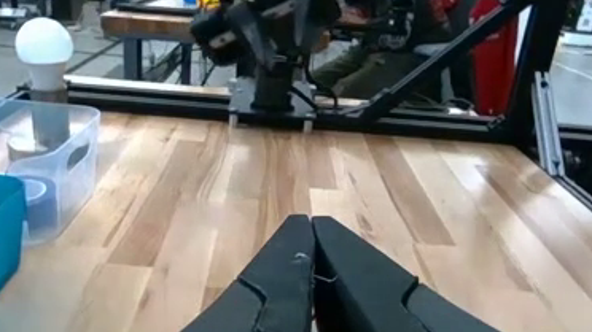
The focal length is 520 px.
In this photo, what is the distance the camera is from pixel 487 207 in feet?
1.886

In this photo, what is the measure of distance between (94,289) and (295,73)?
1.542 ft

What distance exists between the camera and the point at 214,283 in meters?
0.399

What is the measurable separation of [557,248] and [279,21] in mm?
348

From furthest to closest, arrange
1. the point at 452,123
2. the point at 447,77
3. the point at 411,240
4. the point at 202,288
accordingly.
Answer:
the point at 447,77, the point at 452,123, the point at 411,240, the point at 202,288

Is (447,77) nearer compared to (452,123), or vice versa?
(452,123)

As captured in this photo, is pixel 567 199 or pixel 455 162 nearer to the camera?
pixel 567 199

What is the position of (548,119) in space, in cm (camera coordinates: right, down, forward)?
(34.2, -6.3, 72.1)

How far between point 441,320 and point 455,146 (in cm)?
71.7

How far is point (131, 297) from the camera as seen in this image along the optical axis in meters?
0.372

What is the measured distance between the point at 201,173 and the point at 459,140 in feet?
1.324

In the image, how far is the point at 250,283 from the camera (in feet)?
0.243

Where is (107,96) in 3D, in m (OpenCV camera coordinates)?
(-0.287, -0.106, 0.764)

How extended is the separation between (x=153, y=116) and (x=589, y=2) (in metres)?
4.684

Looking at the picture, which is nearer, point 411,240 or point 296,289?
point 296,289

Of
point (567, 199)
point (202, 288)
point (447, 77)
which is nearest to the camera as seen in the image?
point (202, 288)

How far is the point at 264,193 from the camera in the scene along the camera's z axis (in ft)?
1.813

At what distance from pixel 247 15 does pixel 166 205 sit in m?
0.202

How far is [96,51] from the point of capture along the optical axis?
367.0 cm

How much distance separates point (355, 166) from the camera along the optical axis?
64.9 centimetres

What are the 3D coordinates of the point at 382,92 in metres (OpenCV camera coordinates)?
(0.127, -0.109, 0.775)

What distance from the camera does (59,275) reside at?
0.386 m

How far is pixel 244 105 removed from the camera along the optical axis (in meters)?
0.750
